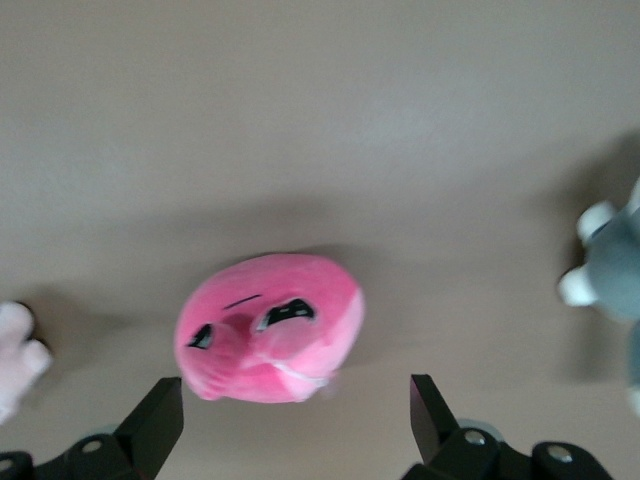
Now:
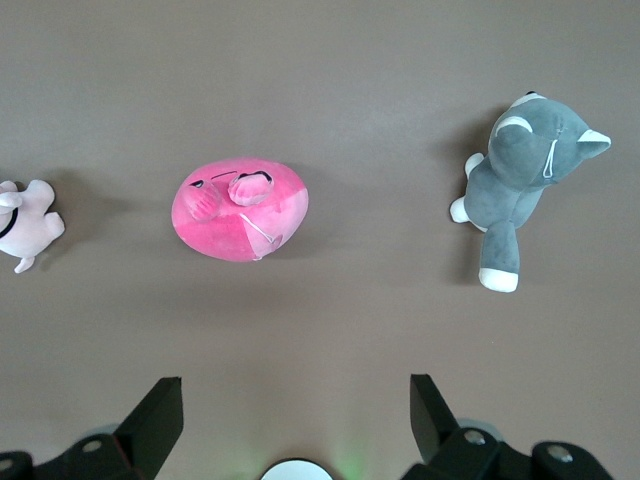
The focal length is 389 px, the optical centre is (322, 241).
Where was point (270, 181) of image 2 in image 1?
[313, 318]
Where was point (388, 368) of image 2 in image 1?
out of view
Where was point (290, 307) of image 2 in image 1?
[350, 429]
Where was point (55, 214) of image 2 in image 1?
[35, 343]
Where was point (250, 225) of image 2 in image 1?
[289, 375]
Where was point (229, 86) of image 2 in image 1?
[236, 153]
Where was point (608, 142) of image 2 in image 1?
out of view
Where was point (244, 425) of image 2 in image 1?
out of view
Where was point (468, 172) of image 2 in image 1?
[587, 234]
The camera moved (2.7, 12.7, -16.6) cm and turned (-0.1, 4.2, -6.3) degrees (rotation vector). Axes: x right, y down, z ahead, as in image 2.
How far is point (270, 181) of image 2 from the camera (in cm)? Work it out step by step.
In image 1: (313, 318)
Lens distortion: small
With the camera's turn undone = (313, 318) rotated by (0.1, -4.2, 6.3) degrees = (276, 315)
Disparity in y = 315 - 181 = 134 px
Pixels from centre = 315 - 241 = 74 px
Depth = (focal length · move down - pixels from centre · move ahead) / disparity = (389 · 12.7 - 74 · (-16.6)) / 134 = (4940.3 - (-1228.4)) / 134 = 6168.7 / 134 = 46.0 cm
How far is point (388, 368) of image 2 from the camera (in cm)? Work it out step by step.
In image 1: out of view, so can't triangulate
Depth by eye ≈ 67.6 cm
